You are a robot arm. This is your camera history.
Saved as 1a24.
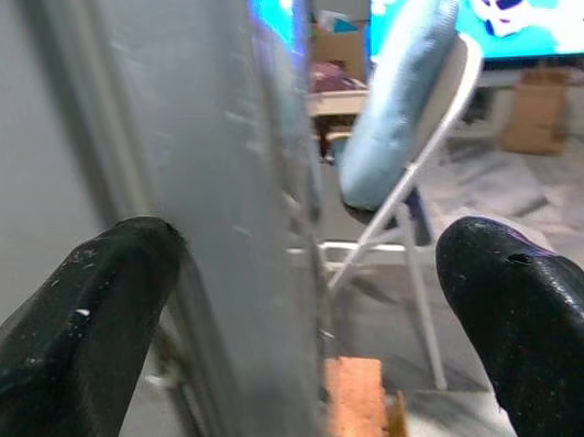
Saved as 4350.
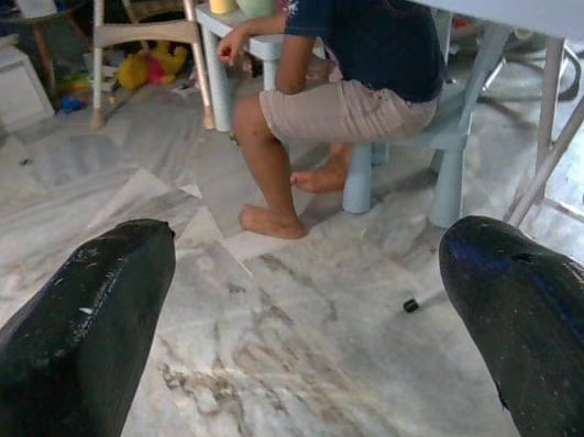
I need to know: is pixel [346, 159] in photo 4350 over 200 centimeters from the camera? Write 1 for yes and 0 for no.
0
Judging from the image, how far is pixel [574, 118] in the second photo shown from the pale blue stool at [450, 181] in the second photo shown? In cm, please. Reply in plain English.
The real-world distance between pixel [574, 118] in the second photo shown and the pale blue stool at [450, 181] in the second photo shown is approximately 33.0 centimeters.
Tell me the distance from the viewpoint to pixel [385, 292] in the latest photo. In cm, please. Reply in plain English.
From the lens, pixel [385, 292] in the latest photo is about 107.8 centimeters away.
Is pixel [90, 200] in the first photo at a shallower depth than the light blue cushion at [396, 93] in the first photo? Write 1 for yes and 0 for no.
1
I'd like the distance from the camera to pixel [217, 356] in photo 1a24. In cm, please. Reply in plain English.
Pixel [217, 356] in photo 1a24 is at a depth of 12.0 centimeters.
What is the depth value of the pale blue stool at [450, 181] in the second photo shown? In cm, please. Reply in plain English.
From the look of it, the pale blue stool at [450, 181] in the second photo shown is 113.9 centimeters from the camera.
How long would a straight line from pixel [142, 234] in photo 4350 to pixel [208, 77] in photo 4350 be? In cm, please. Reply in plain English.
Straight-line distance, pixel [142, 234] in photo 4350 to pixel [208, 77] in photo 4350: 174.0 centimeters.
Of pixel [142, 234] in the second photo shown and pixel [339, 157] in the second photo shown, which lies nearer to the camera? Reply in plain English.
Checking pixel [142, 234] in the second photo shown against pixel [339, 157] in the second photo shown, the one with less depth is pixel [142, 234] in the second photo shown.
